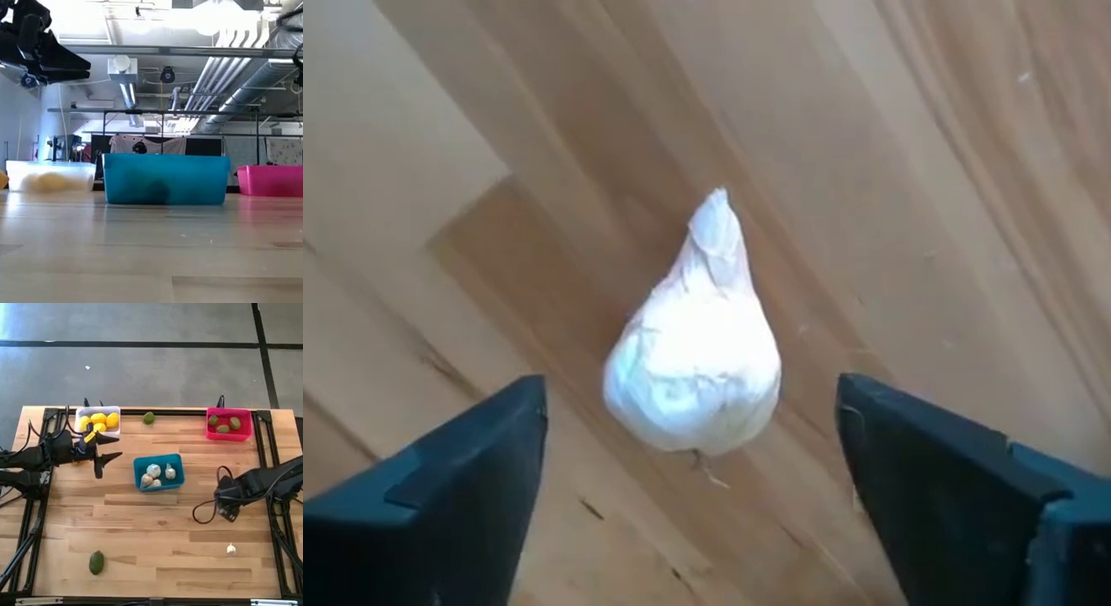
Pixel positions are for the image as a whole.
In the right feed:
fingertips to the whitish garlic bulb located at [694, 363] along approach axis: 1.5 cm
